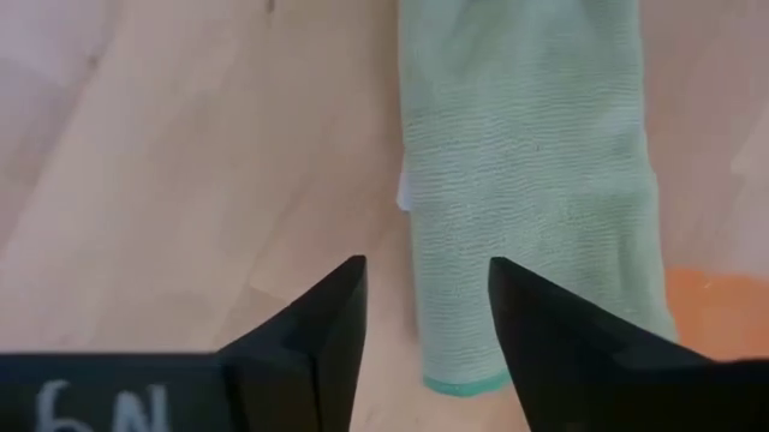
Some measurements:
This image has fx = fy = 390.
(1) Let me know the depth of the green towel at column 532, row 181. I need it in centimeters. A rough figure will do.
Solution: roughly 18 centimeters
(2) Align with the green towel: left or right?
Solution: right
